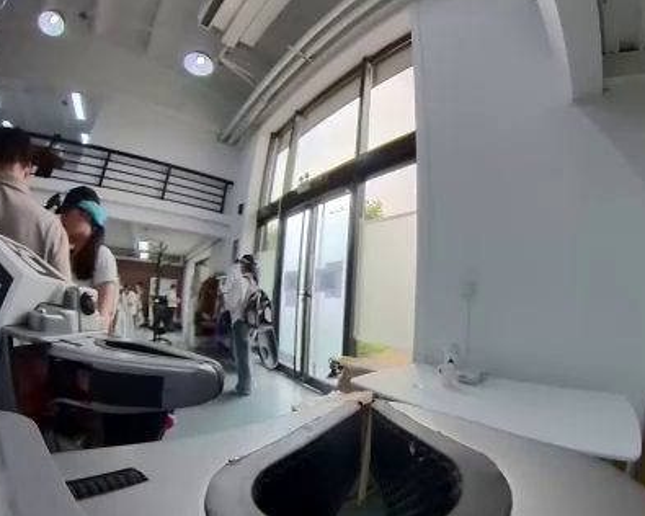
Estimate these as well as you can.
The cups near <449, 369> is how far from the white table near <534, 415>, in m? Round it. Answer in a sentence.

The segment joining the white table near <534, 415> and the cups near <449, 369> has a length of 0.42 m.

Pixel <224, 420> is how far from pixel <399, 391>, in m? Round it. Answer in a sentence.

The segment joining pixel <399, 391> and pixel <224, 420> has a length of 1.72 m.

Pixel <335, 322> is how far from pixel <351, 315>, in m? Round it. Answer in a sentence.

The segment joining pixel <351, 315> and pixel <335, 322> has a length of 0.26 m.

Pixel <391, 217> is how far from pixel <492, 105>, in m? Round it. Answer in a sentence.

The segment joining pixel <492, 105> and pixel <391, 217> has a length of 1.27 m.

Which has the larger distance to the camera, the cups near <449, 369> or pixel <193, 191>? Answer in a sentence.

Of the cups near <449, 369> and pixel <193, 191>, the more distant from the viewpoint is pixel <193, 191>.

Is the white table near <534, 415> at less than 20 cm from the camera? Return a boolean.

False

